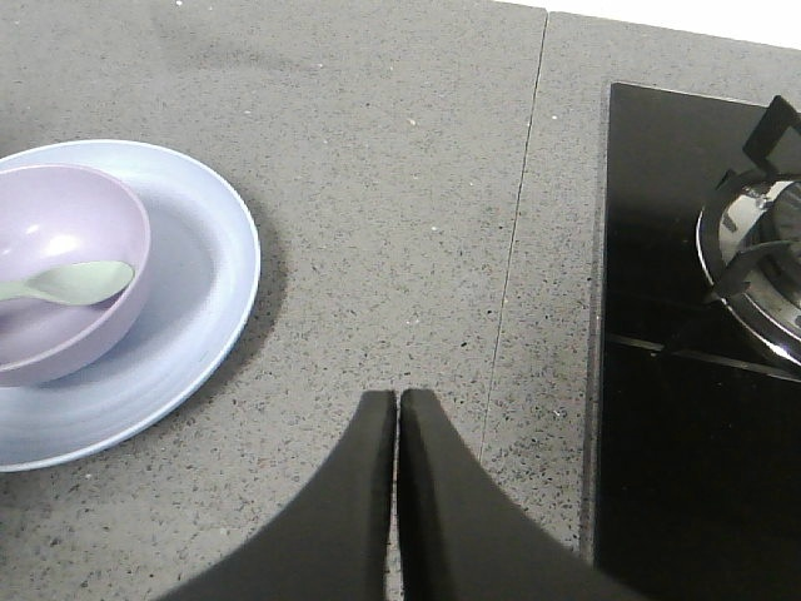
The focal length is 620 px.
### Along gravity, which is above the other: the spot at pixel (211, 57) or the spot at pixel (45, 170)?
the spot at pixel (45, 170)

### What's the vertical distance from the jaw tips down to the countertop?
~20.1 cm

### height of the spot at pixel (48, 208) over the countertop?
~3.7 cm

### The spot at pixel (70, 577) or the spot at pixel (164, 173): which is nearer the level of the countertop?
the spot at pixel (70, 577)

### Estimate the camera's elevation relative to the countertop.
~31.5 cm

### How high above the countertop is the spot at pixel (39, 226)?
~2.7 cm

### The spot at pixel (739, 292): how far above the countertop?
~1.7 cm

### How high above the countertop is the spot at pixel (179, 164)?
~2.8 cm

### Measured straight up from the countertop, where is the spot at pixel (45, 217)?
~3.2 cm

